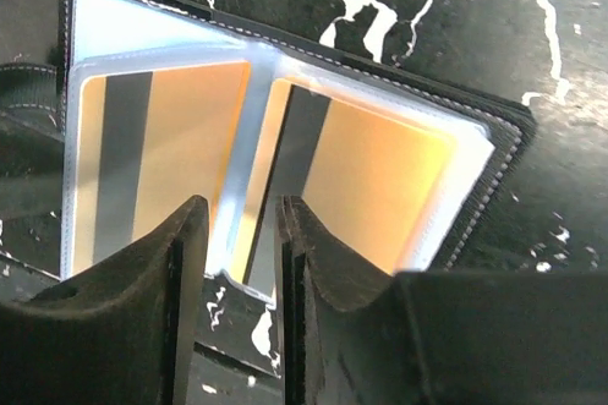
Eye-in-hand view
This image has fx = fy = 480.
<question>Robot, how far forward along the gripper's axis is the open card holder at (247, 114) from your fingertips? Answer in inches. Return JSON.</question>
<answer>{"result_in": 1.0}</answer>
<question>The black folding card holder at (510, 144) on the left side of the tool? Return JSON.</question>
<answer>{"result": false}</answer>
